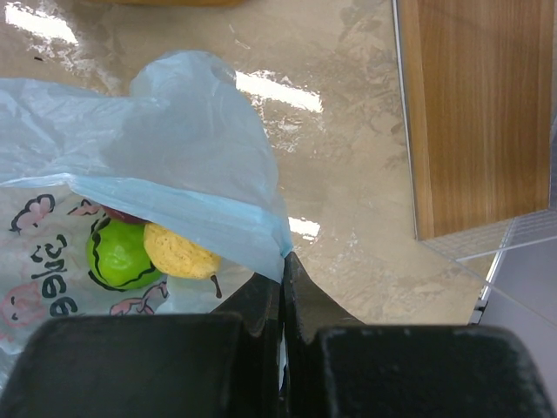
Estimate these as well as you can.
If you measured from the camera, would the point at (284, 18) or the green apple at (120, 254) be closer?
the green apple at (120, 254)
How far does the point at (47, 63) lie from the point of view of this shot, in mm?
Depth: 341 mm.
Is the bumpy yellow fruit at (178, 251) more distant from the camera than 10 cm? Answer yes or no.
yes
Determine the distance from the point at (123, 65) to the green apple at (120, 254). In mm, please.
Best guess: 196 mm.
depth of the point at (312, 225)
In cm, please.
Estimated at 42.9 cm.
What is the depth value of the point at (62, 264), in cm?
Its depth is about 30.0 cm.
